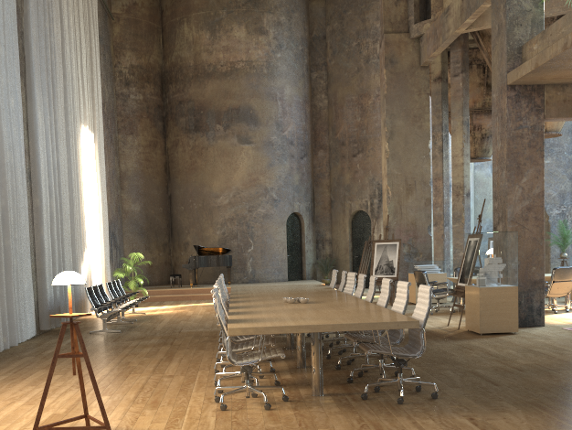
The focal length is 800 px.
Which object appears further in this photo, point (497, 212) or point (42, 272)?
point (42, 272)

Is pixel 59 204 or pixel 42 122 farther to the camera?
pixel 59 204

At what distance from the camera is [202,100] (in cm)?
2655

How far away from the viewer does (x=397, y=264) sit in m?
18.1

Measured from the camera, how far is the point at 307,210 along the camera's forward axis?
27.5 meters

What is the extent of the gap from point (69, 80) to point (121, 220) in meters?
8.65

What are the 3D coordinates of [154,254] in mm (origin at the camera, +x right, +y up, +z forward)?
(-4394, -1336, 26908)

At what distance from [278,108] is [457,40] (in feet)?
27.8

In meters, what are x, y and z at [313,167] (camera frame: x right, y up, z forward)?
(0.96, 1.59, 28.39)

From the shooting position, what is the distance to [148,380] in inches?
343

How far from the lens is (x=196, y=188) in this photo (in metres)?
26.6

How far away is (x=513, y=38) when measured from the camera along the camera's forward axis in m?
13.2

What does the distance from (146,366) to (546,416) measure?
5.23 m

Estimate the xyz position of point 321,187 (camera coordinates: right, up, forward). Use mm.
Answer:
(1220, 937, 28380)

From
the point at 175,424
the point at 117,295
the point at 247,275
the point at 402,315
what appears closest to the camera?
the point at 175,424

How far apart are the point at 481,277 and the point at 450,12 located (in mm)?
11396

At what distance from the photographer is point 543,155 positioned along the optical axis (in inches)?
517

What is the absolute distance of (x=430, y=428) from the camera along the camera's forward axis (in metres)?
5.95

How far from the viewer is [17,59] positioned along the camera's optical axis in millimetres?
13613

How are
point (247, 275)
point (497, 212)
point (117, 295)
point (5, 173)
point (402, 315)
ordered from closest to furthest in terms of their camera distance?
1. point (402, 315)
2. point (5, 173)
3. point (497, 212)
4. point (117, 295)
5. point (247, 275)

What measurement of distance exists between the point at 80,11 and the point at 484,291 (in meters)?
12.3

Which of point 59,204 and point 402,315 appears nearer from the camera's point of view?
point 402,315

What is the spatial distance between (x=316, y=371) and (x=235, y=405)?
0.86 metres
